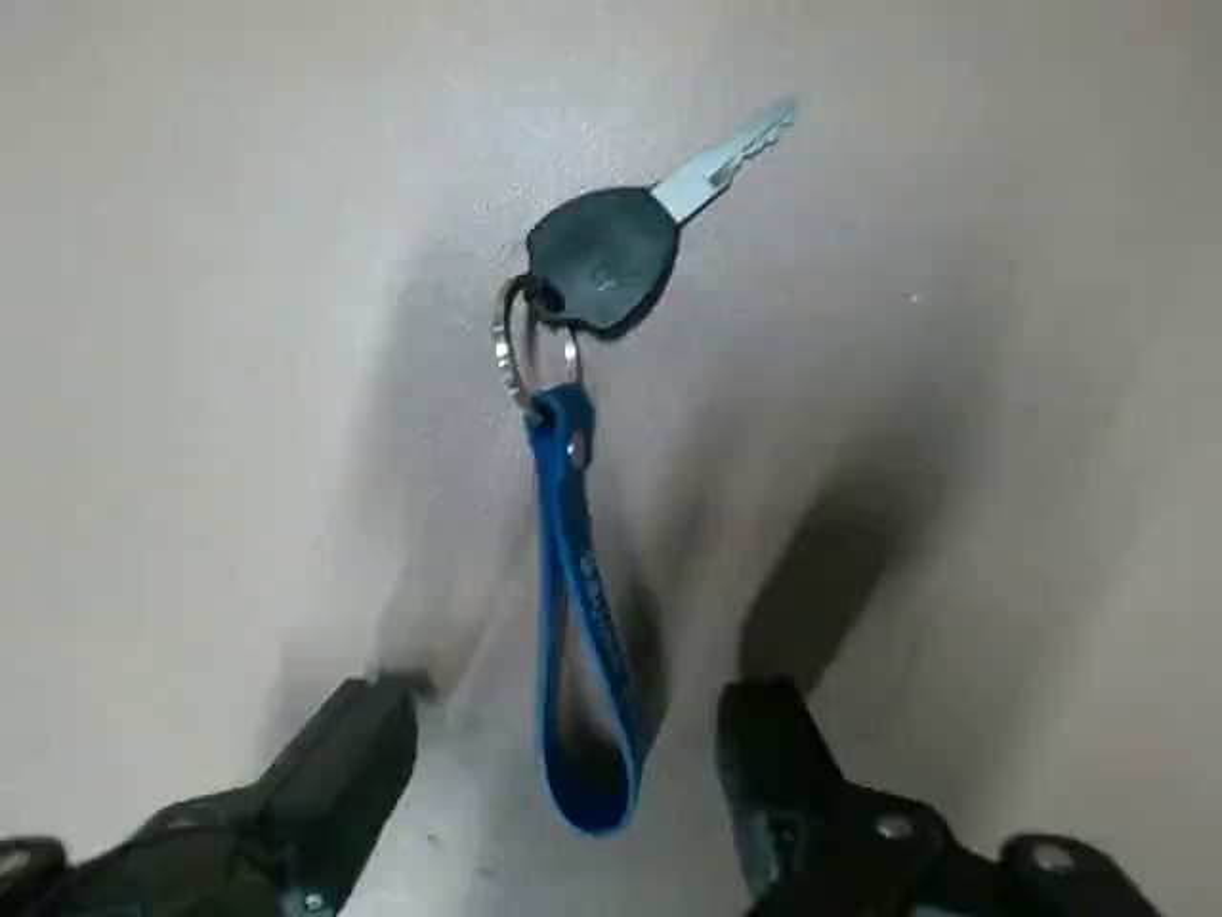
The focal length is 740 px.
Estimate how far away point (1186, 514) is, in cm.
16.3
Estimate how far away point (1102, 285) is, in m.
0.156
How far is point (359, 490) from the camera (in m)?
0.162
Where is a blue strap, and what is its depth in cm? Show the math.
Position in the image: (596, 797)
Edges: (537, 394), (604, 834)
Size in pixels = sqrt((604 - 537)^2 + (834 - 394)^2) = 445 px
True size: about 9.6 cm
Depth = focal length * true size / size in pixels = 740 * 9.6 / 445 = 16.0 cm
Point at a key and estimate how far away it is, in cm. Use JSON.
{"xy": [604, 249], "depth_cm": 14.8}
